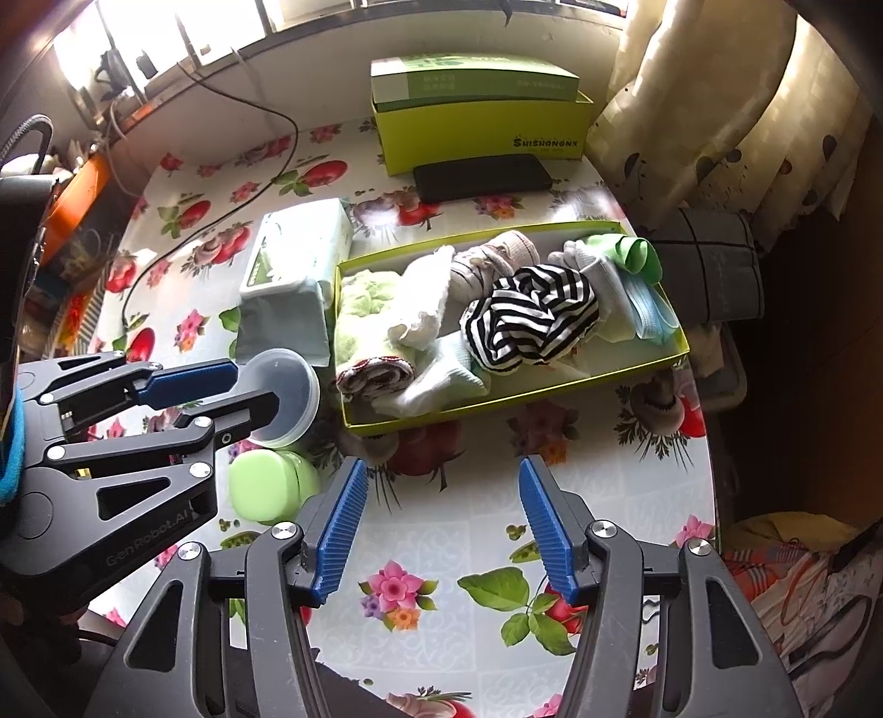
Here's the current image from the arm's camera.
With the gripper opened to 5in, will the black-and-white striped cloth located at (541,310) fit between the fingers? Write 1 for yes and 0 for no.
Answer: 1
